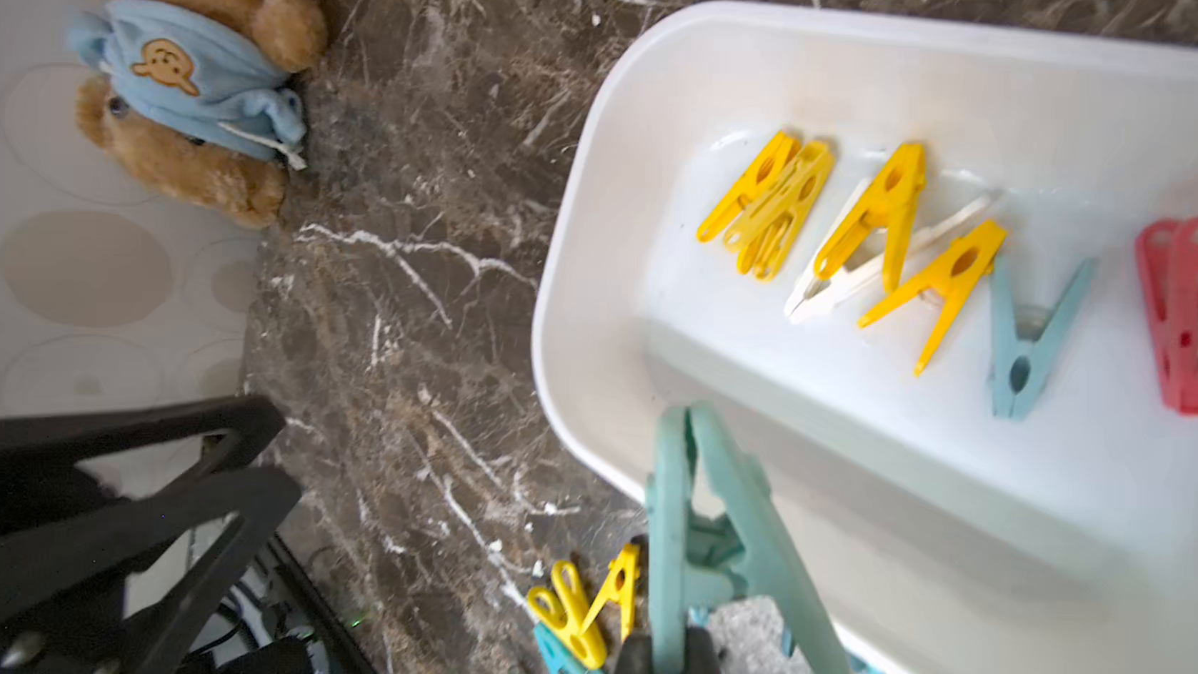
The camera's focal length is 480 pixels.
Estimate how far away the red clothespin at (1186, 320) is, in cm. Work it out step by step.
True size ≈ 5.5 cm
Opposite edges: (1186, 220), (1186, 414)
Size in pixels = 414 − 220 = 194 px
Depth = focal length × true size ÷ size in pixels = 480 × 5.5 ÷ 194 = 13.6 cm
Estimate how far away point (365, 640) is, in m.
0.411
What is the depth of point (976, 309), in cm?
18.0
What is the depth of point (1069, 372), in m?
0.168
